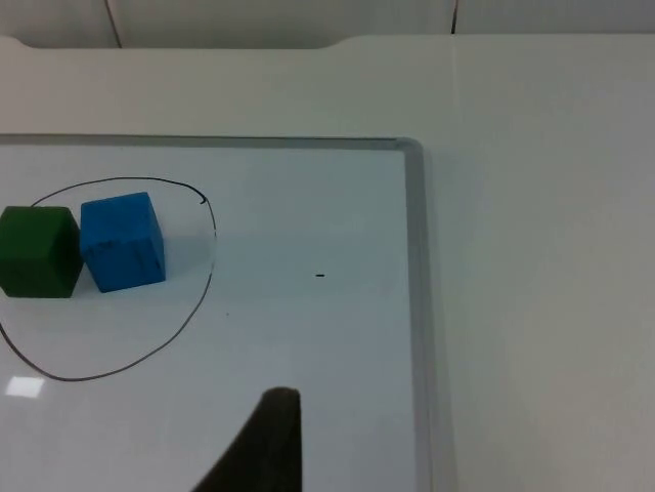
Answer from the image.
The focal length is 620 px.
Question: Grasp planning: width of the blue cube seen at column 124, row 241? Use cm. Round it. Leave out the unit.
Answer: 6

